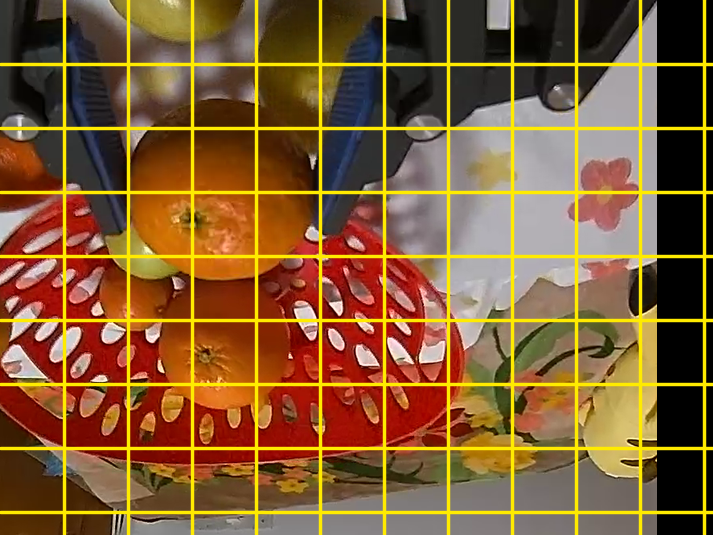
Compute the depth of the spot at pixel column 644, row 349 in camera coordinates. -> 70 cm
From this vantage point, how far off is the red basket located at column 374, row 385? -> 30 cm
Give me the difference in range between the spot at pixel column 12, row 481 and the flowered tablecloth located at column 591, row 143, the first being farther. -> 115 cm
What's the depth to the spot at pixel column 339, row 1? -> 20 cm
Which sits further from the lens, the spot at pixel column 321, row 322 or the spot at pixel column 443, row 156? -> the spot at pixel column 321, row 322
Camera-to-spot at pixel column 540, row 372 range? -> 89 cm
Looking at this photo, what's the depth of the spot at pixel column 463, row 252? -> 31 cm
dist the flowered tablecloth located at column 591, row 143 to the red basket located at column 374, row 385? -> 20 cm
